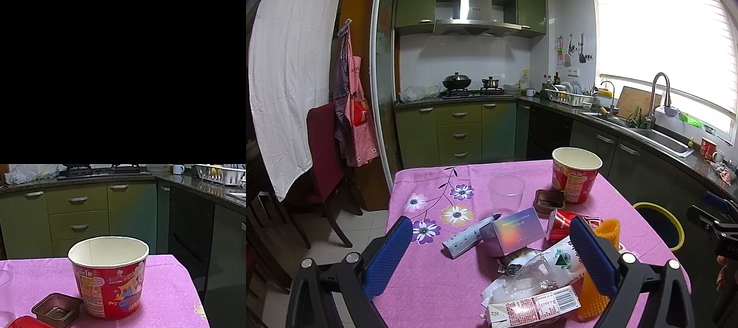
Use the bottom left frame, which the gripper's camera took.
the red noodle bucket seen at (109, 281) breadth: 4.3 inches
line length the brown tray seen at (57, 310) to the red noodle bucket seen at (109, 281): 4.5 inches
